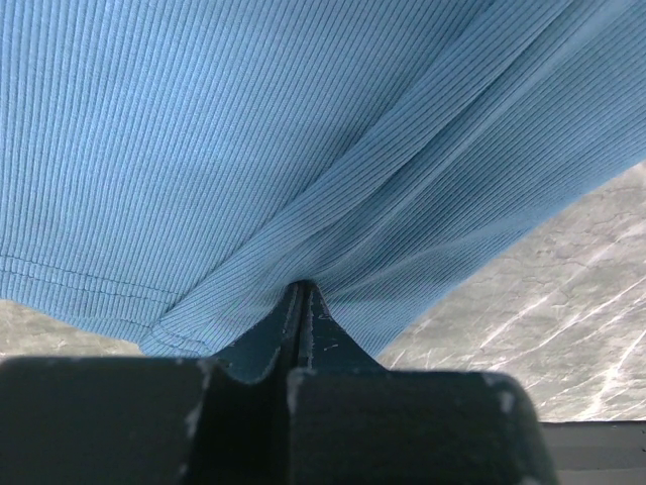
[request] Which of the ribbed cloth at (303,152) and the spot at (198,267) is the camera farther from? Tell me briefly.
[reply] Probably the spot at (198,267).
[request] I'd like the distance from the camera to the spot at (292,153). Answer in a sentence.
[reply] Its depth is about 11.3 centimetres.
[request] How far does the camera sit from the spot at (561,230)? Answer in a sentence.
[reply] The spot at (561,230) sits about 14.3 centimetres away.
[request] Which object lies further away from the lens, the spot at (318,148) or the spot at (150,395)? Answer in a sentence.
[reply] My answer is the spot at (318,148).
